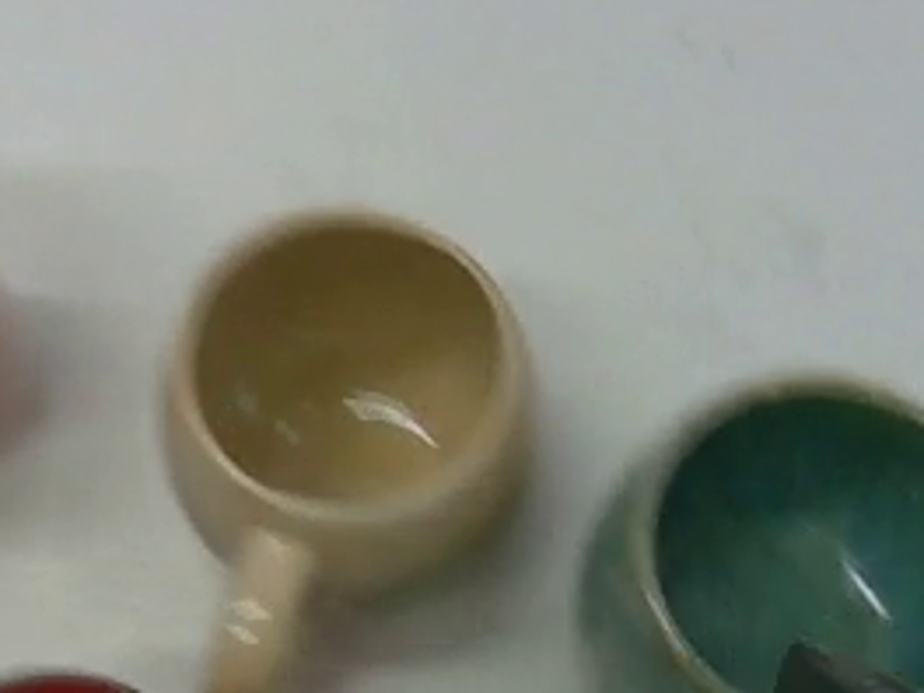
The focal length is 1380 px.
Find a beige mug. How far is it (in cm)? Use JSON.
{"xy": [348, 379], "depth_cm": 38.6}
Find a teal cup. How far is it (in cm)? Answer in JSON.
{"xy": [813, 512], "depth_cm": 36.8}
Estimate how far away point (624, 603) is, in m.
0.31
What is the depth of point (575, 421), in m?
0.41
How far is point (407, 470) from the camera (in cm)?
39.0
